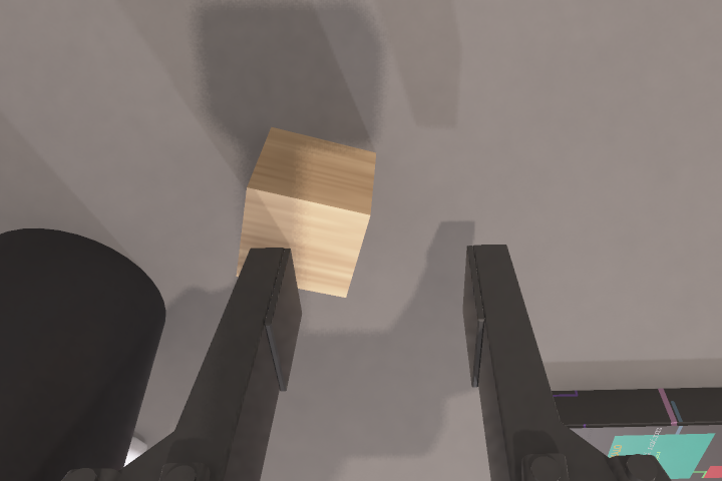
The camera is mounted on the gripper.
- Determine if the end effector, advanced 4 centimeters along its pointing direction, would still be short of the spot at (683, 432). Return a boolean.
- False
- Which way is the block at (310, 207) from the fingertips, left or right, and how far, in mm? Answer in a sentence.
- The horizontal offset in the image from the tool tip to the block at (310, 207) is 15 millimeters to the left.
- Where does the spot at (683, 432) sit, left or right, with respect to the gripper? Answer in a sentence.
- Compared with the jaws, the spot at (683, 432) is off to the right.
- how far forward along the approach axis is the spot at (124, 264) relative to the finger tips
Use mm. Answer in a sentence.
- For the fingertips to be even with the spot at (124, 264), the arm must advance 27 millimeters.
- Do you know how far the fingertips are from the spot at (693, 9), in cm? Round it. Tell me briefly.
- The spot at (693, 9) sits 10 centimeters from the gripper's fingertips.
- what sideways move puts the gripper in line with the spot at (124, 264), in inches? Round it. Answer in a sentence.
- Lining my fingers up with the spot at (124, 264) takes a sideways move of 3 inches to the left.
